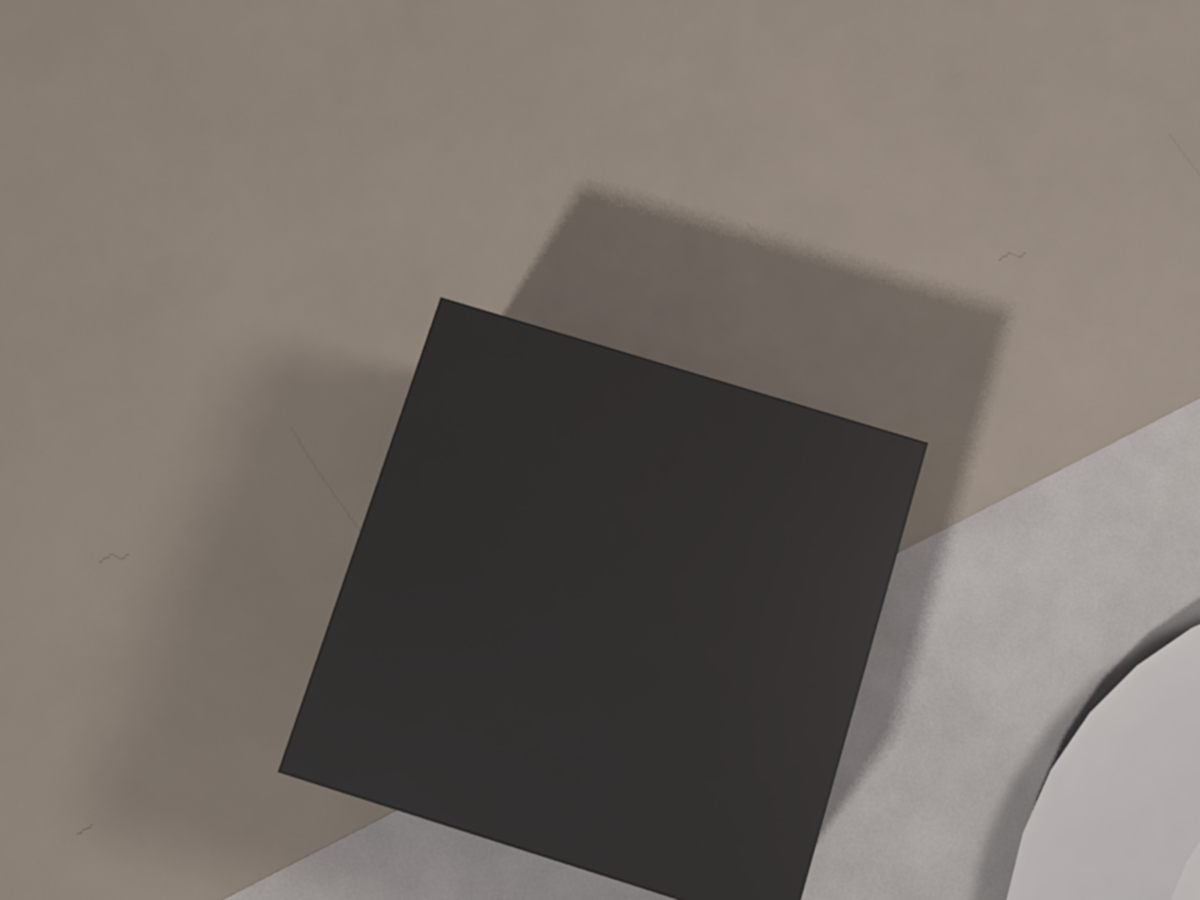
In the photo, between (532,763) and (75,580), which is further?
(75,580)

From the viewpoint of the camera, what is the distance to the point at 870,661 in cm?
54.9

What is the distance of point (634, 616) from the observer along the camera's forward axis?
465mm

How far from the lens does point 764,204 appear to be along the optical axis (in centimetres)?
58.0

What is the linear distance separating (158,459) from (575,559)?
6.50 inches

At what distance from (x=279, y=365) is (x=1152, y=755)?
0.963 ft

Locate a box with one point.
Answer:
(608, 612)

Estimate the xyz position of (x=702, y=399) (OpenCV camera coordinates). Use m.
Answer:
(0.027, -0.013, 0.477)

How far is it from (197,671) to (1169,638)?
0.982 feet

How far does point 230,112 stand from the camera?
1.927 feet

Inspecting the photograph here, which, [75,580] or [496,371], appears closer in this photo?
[496,371]

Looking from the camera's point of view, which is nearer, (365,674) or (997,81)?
(365,674)

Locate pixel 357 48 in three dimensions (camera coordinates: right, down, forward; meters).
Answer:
(-0.080, -0.133, 0.592)

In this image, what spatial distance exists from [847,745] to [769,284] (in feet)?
0.485

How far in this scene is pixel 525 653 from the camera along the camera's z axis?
0.463 meters

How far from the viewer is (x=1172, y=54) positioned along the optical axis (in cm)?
59.1

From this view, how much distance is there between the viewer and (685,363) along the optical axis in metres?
0.569

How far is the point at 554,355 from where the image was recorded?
0.480 m
